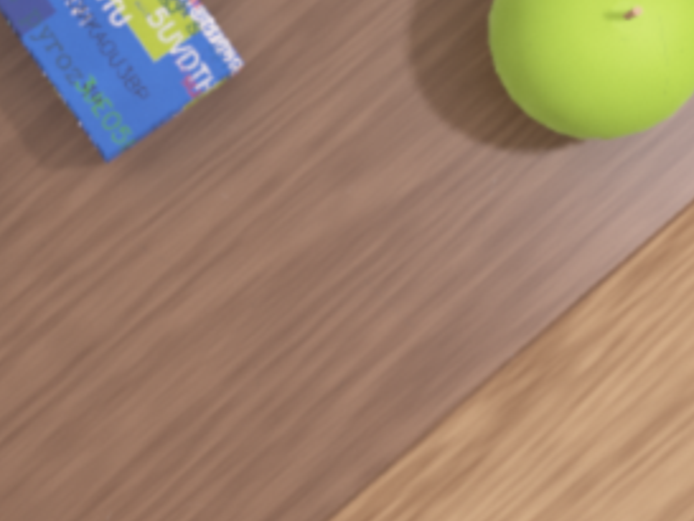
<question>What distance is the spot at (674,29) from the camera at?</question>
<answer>0.529 m</answer>
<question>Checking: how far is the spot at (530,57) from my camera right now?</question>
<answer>0.534 m</answer>
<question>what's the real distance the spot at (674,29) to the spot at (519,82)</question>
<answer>0.045 m</answer>
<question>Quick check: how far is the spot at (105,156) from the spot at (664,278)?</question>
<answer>1.034 m</answer>
